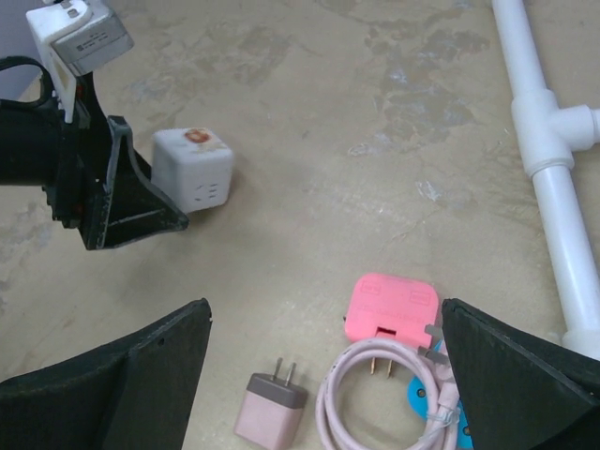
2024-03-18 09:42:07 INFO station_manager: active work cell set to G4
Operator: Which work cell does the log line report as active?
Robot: Work cell G4.
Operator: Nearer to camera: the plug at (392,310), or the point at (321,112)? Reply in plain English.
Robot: Between the plug at (392,310) and the point at (321,112), the one more in the foreground is the plug.
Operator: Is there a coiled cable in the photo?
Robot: Yes, a coiled cable is visible.
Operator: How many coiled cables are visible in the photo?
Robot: One coiled cable.
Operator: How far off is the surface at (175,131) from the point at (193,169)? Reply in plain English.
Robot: A straight line from the point at (193,169) to the surface at (175,131) would be 4.6 centimetres long.
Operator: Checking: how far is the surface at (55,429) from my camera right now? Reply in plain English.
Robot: The estimated depth of the surface at (55,429) from the camera is 6.7 centimetres.
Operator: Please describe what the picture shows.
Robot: A black robotic gripper on the left is positioned at a white block-shaped object, while power adapters and a coiled pale pink cable lie on a worn, beige surface beside white pipes.
